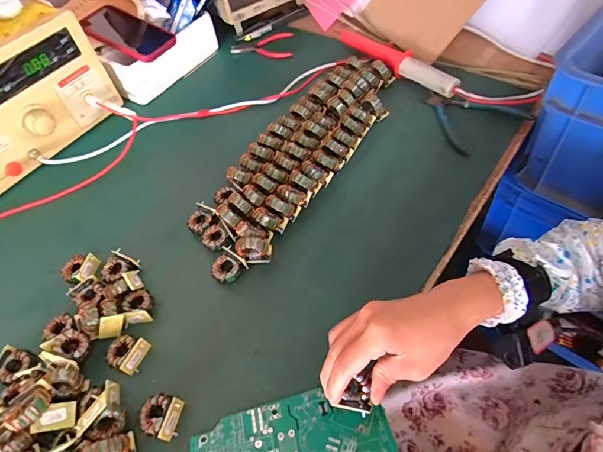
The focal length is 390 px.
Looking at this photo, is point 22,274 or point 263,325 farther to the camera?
point 22,274

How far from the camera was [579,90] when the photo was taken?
431 millimetres

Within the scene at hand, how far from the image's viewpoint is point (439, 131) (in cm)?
55.7

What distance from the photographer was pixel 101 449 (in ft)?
1.08

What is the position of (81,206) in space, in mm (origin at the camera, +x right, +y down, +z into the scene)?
(-319, -28, 561)

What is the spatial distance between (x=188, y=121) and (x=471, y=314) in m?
0.51

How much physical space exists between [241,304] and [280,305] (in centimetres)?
4.4

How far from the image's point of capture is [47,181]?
0.59m

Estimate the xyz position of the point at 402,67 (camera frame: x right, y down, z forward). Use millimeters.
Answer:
(162, -255, 623)

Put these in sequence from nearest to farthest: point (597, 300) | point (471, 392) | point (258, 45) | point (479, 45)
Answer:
point (597, 300) < point (471, 392) < point (479, 45) < point (258, 45)

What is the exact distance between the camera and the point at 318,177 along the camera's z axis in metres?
0.51

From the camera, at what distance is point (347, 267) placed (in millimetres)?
454

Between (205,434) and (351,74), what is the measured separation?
1.771ft

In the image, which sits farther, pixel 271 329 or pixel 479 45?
pixel 479 45

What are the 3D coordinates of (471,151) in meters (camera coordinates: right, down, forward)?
(0.232, -0.101, 0.527)

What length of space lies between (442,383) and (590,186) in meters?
0.32

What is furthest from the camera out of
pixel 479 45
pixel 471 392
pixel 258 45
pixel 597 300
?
pixel 258 45

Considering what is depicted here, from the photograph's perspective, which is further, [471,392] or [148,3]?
[148,3]

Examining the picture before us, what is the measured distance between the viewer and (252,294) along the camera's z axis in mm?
446

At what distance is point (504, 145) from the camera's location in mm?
533

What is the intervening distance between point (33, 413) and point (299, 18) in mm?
773

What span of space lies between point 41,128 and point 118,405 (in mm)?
429

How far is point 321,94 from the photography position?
60.3 centimetres
